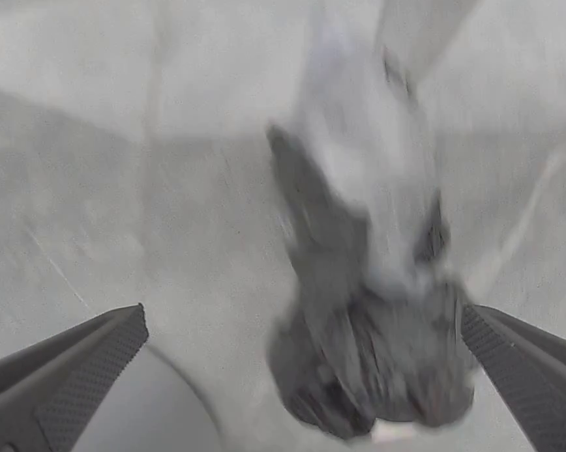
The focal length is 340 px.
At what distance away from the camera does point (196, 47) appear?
8.08 inches

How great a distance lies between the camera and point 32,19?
0.706 feet

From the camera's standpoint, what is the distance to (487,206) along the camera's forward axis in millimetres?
197

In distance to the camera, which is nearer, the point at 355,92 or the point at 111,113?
the point at 355,92

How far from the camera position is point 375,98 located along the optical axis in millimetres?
121

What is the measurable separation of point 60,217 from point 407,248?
0.23 meters

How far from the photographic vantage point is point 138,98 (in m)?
0.21

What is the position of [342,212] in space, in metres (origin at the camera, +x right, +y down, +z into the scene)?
(0.023, -0.005, 0.131)

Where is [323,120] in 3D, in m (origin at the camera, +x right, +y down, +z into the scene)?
(0.016, -0.041, 0.128)

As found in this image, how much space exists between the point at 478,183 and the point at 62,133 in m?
0.29

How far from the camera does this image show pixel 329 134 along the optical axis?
128 mm

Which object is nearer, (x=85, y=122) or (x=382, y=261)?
(x=382, y=261)

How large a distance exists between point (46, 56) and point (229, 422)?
308mm

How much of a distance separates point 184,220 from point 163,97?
0.278 ft

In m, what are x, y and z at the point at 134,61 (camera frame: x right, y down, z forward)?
(-0.108, -0.112, 0.210)

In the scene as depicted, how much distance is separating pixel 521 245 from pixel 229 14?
0.25m

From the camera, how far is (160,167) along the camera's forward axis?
217mm

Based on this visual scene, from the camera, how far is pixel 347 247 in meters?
0.13

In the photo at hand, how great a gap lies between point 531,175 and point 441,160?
68 millimetres

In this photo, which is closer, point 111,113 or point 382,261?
point 382,261

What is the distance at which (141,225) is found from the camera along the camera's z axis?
0.22 meters
